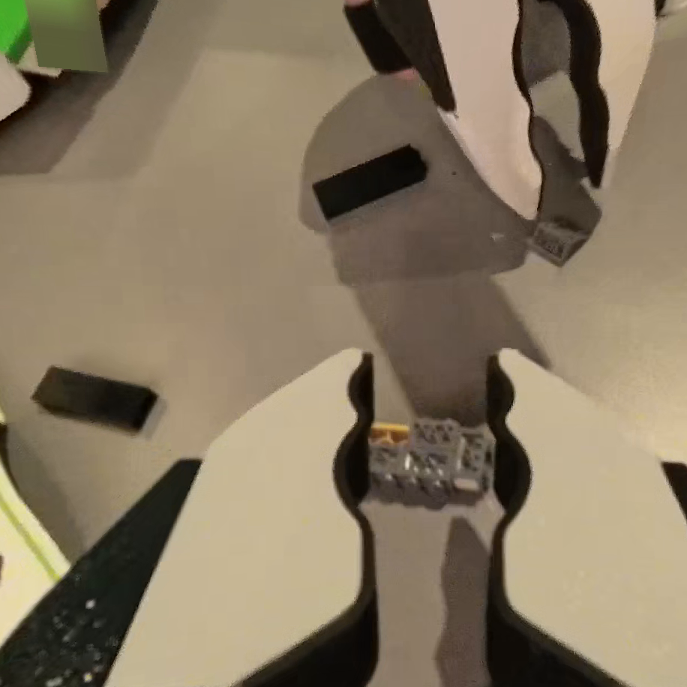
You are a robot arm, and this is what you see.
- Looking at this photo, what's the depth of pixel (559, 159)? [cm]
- Somewhere near 26.0 cm.
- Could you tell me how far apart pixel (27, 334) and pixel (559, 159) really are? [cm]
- Around 24.4 cm, point to point.
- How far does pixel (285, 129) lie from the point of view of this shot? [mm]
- Looks like 319 mm.
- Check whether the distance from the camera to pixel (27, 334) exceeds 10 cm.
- yes
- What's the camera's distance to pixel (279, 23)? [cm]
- Its depth is about 37.0 cm.
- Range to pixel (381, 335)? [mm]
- Approximately 237 mm.
